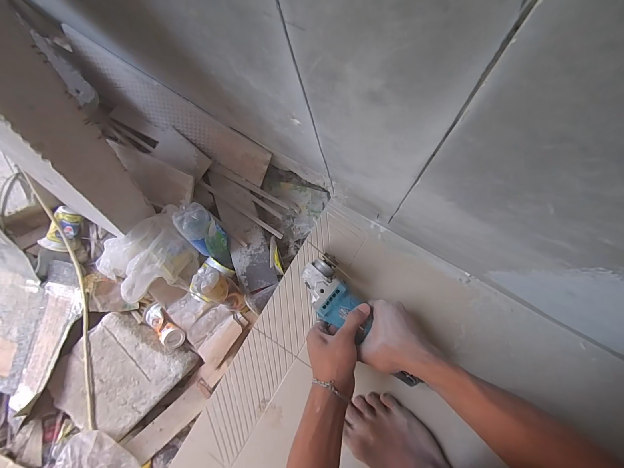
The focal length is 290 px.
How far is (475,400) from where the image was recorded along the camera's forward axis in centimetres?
34.0

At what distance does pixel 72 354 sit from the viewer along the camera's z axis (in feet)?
1.916

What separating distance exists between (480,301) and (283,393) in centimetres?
38.9

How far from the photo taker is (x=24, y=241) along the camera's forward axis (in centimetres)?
66.0

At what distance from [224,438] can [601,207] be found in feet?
2.079

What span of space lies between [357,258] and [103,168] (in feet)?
1.405

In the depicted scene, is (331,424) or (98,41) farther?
(98,41)

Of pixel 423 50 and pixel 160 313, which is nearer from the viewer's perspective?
pixel 423 50

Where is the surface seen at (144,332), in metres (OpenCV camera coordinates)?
(-0.352, 0.207, 0.607)

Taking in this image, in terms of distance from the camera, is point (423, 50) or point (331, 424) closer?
point (423, 50)

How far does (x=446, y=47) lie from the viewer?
12.7 centimetres

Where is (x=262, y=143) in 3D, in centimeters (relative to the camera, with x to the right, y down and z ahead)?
(-8.4, -15.4, 49.1)

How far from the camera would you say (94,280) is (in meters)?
0.598

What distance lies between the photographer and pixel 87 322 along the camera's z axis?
1.929 feet

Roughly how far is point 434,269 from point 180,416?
23.07 inches

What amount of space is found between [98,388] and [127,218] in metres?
0.358

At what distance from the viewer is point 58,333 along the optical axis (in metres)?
0.621

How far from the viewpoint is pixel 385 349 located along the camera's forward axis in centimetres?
40.5

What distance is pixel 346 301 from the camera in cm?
45.7

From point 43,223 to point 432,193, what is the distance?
0.870m

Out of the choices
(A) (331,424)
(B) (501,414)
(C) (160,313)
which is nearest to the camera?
(B) (501,414)

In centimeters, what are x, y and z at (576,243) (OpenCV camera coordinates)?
(19.9, 0.7, 21.7)

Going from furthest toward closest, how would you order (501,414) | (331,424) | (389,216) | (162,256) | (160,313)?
(160,313) → (162,256) → (389,216) → (331,424) → (501,414)
